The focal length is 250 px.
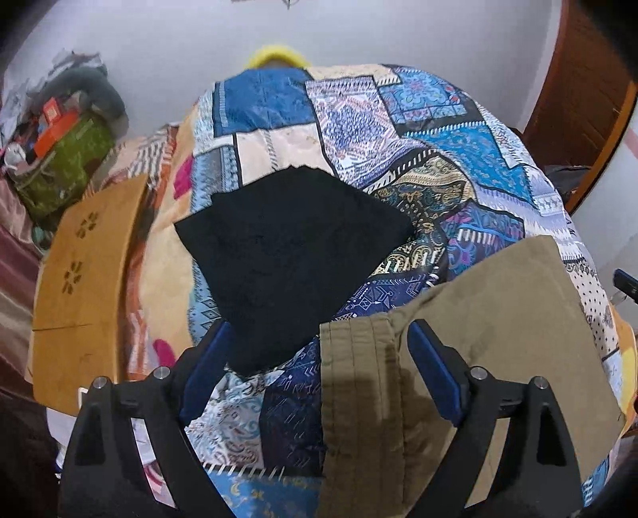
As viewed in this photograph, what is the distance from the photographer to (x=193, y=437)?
0.596 ft

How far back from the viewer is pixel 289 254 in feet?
1.00

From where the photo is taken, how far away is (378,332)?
0.527 feet

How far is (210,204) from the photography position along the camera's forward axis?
33.9 centimetres

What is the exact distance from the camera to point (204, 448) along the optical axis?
16.7 cm

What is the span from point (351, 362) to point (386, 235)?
170 mm

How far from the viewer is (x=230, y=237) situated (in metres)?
0.32

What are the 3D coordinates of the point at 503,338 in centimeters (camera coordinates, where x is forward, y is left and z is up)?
(13.8, -13.7, -6.1)

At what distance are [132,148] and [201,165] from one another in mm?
474

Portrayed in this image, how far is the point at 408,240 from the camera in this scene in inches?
10.30

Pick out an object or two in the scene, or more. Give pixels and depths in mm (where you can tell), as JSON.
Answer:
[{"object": "black folded garment", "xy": [291, 254], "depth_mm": 306}, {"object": "patterned bedspread", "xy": [399, 139], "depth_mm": 387}, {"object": "cluttered green bag", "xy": [67, 167]}, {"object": "tan cardboard board", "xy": [83, 286]}]

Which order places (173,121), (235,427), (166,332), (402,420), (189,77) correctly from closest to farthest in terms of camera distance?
(402,420) < (235,427) < (166,332) < (189,77) < (173,121)

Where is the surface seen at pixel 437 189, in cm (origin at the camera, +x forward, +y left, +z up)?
(27.9, -14.9, 8.7)

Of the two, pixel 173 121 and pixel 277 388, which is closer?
pixel 277 388

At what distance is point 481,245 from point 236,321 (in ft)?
0.92

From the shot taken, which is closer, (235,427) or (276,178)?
(235,427)

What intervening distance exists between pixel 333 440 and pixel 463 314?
0.421 ft

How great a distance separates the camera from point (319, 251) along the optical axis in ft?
1.00
